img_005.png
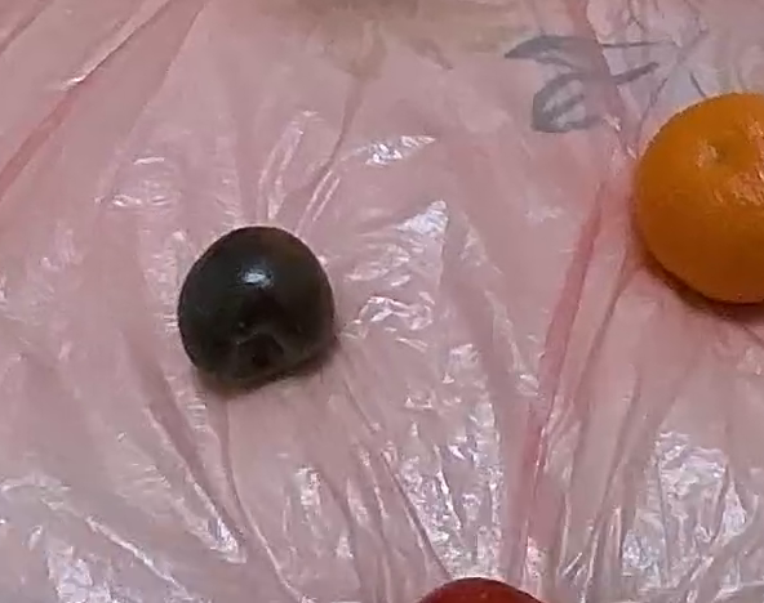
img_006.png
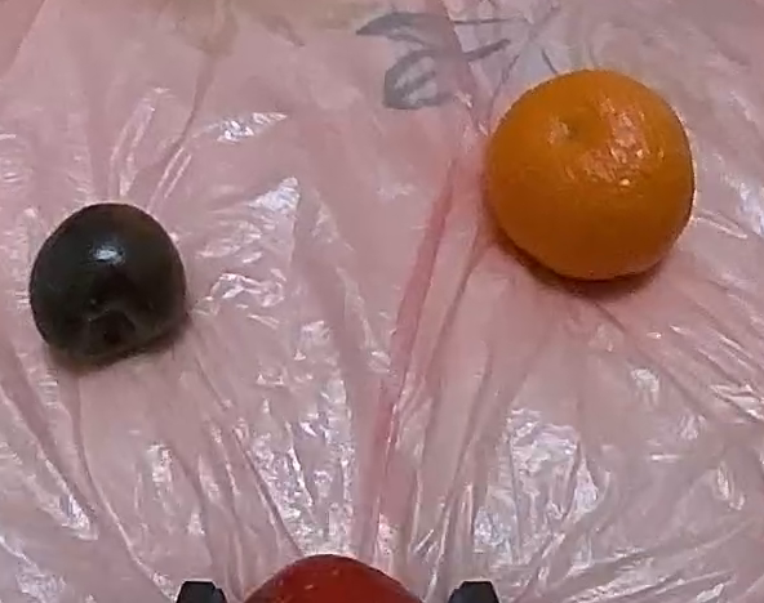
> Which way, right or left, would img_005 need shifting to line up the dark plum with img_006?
Left
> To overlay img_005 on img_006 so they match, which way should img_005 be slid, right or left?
Left
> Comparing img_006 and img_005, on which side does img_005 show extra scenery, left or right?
Left
